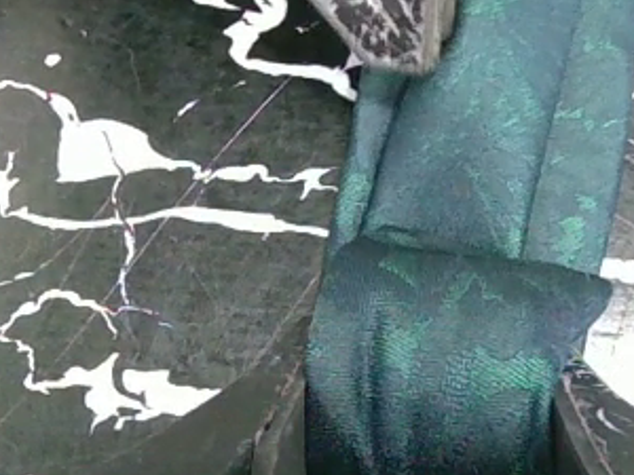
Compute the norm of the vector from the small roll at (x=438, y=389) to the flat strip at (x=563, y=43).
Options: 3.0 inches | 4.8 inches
3.0 inches
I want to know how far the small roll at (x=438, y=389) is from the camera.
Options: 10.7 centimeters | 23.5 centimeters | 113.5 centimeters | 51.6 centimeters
10.7 centimeters
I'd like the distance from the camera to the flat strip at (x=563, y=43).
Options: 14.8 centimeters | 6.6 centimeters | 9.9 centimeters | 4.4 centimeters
14.8 centimeters
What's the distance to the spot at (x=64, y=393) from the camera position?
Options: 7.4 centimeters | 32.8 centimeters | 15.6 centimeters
15.6 centimeters
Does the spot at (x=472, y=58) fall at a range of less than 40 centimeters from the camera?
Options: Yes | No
Yes
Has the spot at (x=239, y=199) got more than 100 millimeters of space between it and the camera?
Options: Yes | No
Yes
